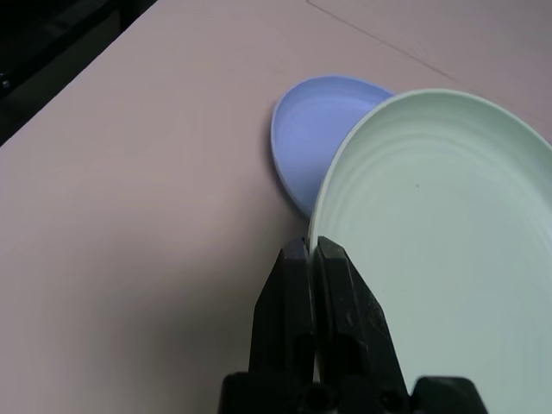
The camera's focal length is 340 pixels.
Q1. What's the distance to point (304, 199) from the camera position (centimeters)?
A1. 27.4 centimeters

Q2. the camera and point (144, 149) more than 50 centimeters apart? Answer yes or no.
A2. No

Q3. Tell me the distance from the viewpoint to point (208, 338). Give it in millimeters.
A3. 207 millimeters

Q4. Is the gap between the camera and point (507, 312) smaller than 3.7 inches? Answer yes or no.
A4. No

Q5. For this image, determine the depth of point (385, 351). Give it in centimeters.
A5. 7.0 centimeters

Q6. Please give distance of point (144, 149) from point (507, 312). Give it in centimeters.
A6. 25.0 centimeters

